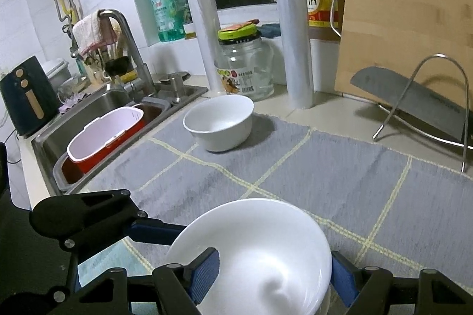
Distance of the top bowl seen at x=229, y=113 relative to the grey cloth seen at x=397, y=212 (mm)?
roughly 298 mm
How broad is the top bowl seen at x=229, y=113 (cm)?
Just about 8.8 cm.
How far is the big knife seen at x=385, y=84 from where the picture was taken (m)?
I'd say 0.314 m.
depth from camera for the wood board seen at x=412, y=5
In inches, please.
The depth is 9.7 in.
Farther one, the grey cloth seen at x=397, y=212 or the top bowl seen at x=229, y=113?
The top bowl, it's more distant.
